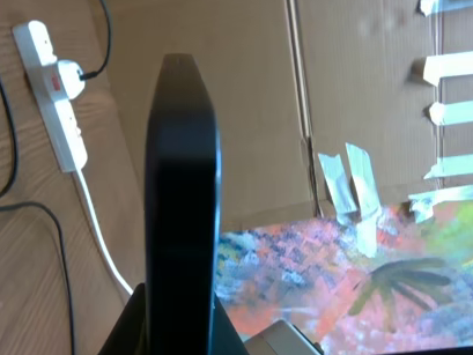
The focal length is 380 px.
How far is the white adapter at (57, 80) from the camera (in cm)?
51.7
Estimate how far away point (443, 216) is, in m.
0.960
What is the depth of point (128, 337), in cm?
6.7
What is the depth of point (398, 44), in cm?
83.0
